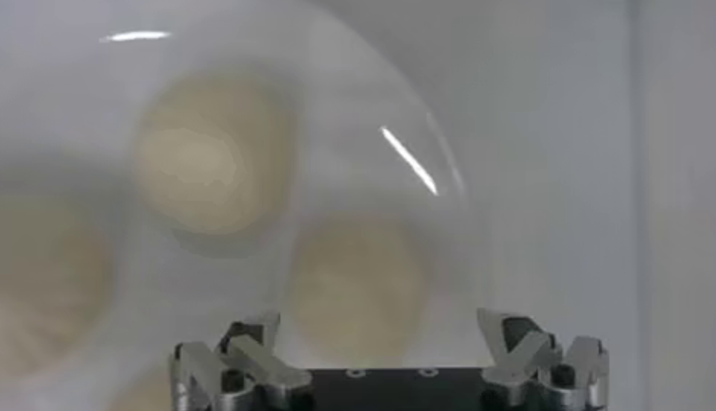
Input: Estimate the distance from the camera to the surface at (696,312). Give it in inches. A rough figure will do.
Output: The camera is 14 in from the surface at (696,312).
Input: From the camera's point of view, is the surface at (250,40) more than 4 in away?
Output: Yes.
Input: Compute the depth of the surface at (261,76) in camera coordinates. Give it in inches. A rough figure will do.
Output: Looks like 11 in.
